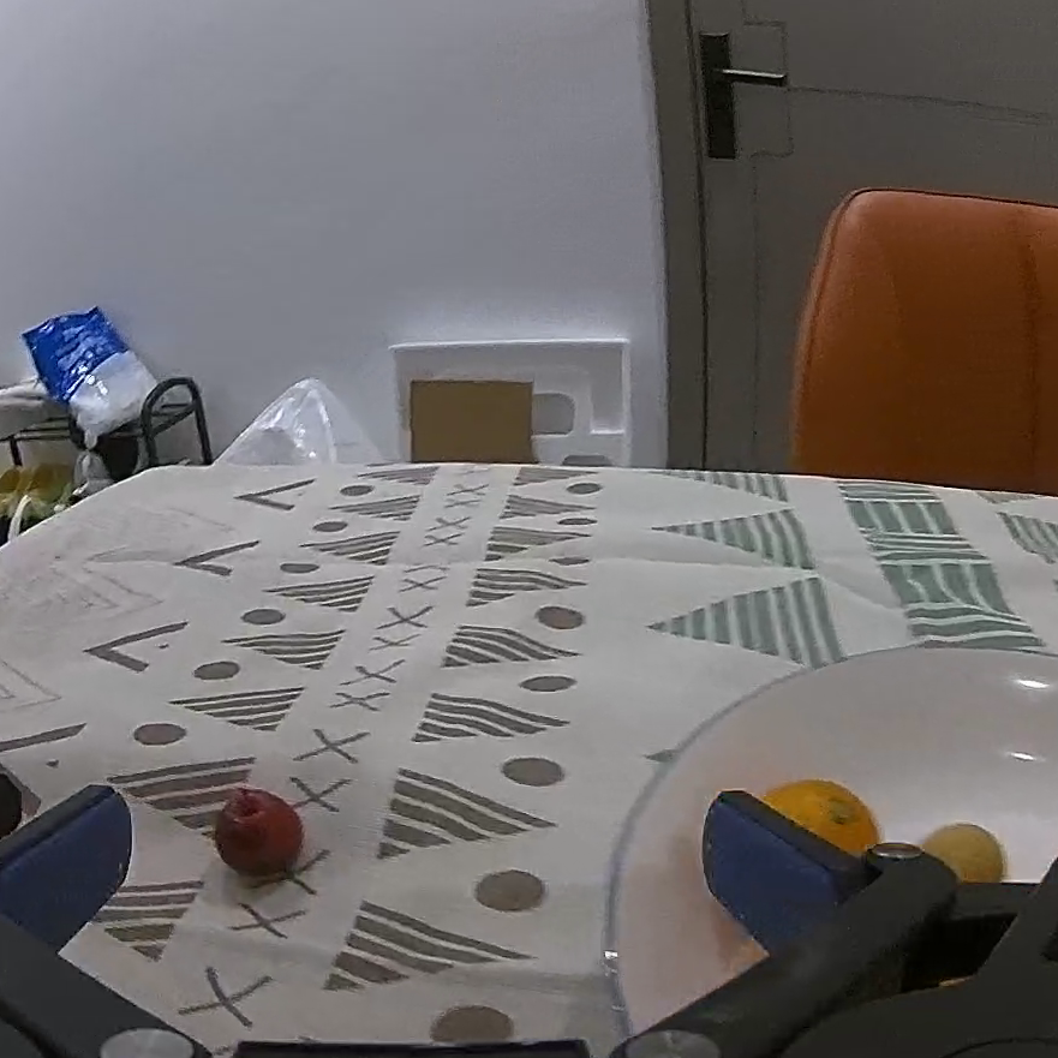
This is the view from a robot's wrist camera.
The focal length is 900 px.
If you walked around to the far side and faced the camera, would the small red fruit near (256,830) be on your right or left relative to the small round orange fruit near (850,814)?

Right.

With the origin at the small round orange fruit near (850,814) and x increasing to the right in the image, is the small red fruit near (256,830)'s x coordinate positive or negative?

Negative.

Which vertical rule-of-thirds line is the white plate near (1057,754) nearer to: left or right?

Right.

